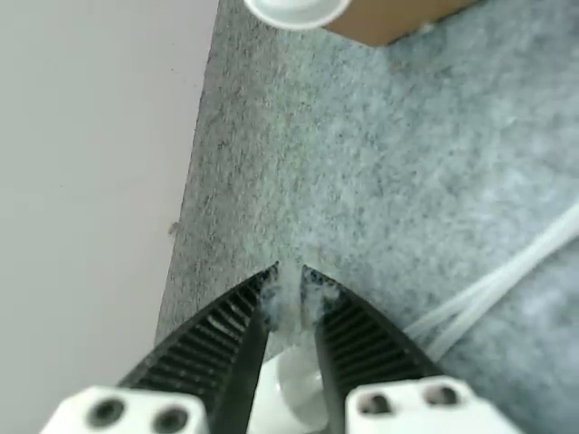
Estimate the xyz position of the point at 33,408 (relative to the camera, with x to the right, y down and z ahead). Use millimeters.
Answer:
(-215, 159, 340)

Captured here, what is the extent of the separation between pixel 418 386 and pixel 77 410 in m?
0.063

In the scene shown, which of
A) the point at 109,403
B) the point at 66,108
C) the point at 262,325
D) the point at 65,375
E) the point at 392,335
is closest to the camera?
the point at 109,403

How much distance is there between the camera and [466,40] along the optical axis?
0.121 meters

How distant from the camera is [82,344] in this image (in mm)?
353

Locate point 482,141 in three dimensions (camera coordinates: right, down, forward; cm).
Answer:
(5.3, -2.1, 11.3)

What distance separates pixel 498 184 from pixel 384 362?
5.5cm

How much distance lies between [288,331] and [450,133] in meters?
0.077

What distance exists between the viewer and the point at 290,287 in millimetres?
130

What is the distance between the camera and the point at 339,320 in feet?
0.357

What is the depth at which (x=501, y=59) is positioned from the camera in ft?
0.364

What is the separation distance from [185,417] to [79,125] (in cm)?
30.0

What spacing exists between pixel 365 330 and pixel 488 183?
0.051 m

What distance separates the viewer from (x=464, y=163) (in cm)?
11.7

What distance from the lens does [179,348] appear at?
9.5cm

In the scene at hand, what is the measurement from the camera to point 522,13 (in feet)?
0.352

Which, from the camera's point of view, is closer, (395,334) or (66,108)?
(395,334)

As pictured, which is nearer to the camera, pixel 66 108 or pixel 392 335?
pixel 392 335

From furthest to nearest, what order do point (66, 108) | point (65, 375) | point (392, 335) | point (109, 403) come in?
point (65, 375), point (66, 108), point (392, 335), point (109, 403)

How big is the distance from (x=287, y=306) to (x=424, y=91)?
8.1 cm

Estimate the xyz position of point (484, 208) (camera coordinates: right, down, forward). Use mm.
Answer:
(52, -2, 110)

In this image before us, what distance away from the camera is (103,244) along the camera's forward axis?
0.345 metres

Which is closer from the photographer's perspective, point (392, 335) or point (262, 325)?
point (392, 335)
